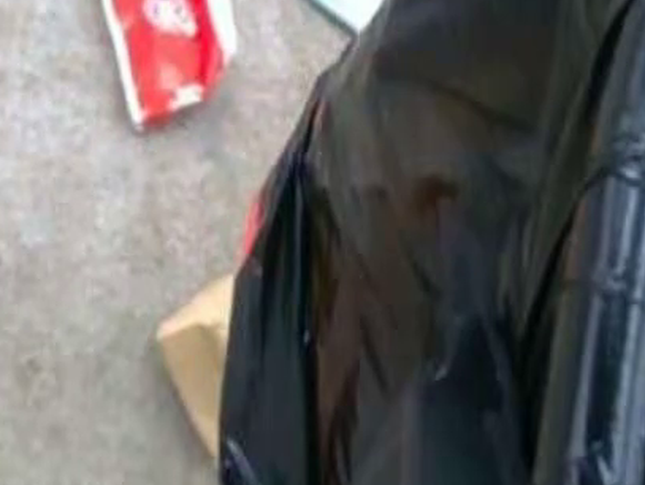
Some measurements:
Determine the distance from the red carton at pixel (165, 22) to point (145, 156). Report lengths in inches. 3.6 in or so.
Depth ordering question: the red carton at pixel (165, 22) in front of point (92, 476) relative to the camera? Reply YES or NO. NO
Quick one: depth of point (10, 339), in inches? That's 21.8 in.
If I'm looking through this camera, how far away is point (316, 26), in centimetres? Close to 84.7 cm.
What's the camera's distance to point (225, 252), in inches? Close to 25.9 in.
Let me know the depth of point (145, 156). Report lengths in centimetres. I'd estimate 67.6 cm.
